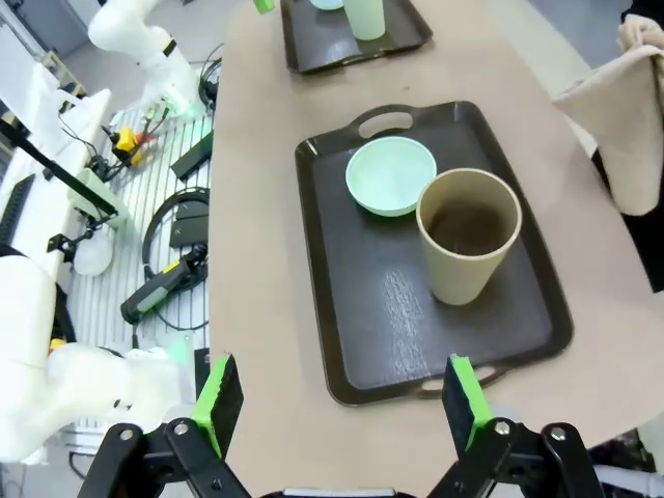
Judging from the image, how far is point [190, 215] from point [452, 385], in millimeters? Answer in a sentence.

The distance separating point [190, 215] and point [452, 385] is roughly 739 millimeters.

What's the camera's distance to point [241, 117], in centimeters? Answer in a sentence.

Point [241, 117] appears at a camera distance of 65.3 centimeters.

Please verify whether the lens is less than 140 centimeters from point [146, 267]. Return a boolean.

true

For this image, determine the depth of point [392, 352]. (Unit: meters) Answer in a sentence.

The estimated depth of point [392, 352] from the camera is 0.419 meters.

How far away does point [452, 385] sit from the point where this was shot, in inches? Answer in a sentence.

The camera is separated from point [452, 385] by 4.7 inches.

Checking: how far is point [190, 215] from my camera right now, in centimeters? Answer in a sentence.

The distance from the camera to point [190, 215] is 75.7 centimeters.

